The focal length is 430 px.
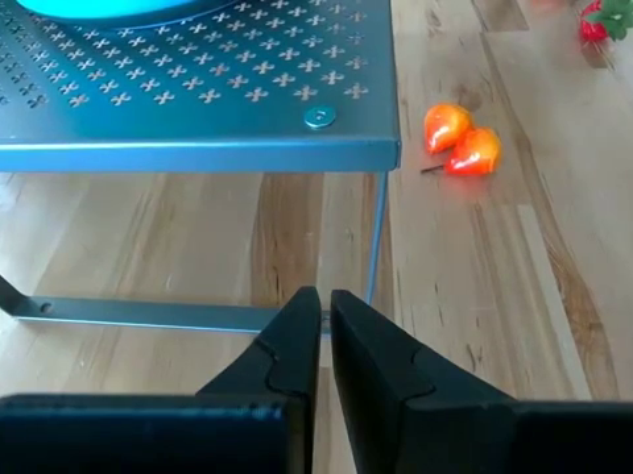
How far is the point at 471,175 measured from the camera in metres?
0.296

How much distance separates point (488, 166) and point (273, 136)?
0.202m

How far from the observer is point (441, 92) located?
35.4 cm

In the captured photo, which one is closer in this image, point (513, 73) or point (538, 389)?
point (538, 389)

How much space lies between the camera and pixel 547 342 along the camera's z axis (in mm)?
224

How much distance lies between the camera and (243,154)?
0.410 feet

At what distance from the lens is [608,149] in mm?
306

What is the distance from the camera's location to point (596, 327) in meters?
0.228

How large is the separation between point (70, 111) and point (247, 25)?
0.073 meters

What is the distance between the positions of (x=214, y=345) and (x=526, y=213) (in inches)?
8.09

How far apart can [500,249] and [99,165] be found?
0.221 meters

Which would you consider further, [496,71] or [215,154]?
[496,71]

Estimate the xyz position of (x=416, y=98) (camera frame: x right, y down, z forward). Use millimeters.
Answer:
(79, -112, 353)

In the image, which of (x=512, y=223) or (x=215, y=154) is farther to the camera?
(x=512, y=223)

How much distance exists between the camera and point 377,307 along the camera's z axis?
241 mm

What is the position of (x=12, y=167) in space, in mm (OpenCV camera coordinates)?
(-103, -24, 137)

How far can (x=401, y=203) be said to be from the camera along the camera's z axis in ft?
0.938
